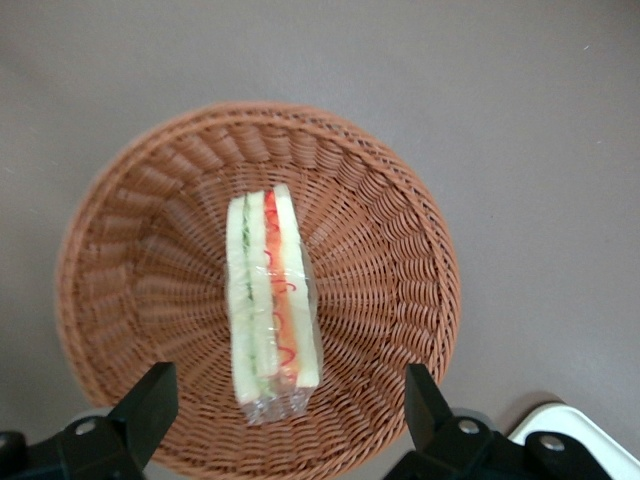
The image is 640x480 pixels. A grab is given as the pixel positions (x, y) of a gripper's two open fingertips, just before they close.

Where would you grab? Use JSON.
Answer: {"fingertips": [[217, 327], [325, 311]]}

